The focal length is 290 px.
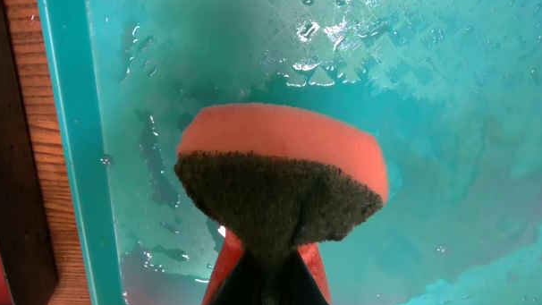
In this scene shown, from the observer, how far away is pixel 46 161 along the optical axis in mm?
170

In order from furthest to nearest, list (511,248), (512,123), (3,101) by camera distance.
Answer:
(511,248)
(512,123)
(3,101)

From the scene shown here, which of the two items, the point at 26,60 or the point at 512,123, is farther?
the point at 512,123

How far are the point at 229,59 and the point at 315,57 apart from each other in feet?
0.153

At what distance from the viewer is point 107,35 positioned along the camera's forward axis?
14.9 centimetres

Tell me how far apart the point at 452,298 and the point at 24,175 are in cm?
30.4

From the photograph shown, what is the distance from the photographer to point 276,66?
159 mm

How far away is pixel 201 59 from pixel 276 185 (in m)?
0.103

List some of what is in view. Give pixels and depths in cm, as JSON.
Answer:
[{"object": "sponge", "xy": [282, 186], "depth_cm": 8.1}]

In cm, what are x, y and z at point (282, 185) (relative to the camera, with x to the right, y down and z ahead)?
(0.3, 0.9, 8.1)

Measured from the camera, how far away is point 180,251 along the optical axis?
0.196 metres

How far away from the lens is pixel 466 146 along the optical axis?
181 millimetres

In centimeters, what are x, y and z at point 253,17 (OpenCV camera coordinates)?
(-0.9, -7.0, 15.0)

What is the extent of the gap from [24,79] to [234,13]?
118 millimetres

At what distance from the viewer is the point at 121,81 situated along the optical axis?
0.516 ft

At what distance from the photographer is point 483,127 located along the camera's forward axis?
0.178 metres

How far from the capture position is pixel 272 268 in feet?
0.266
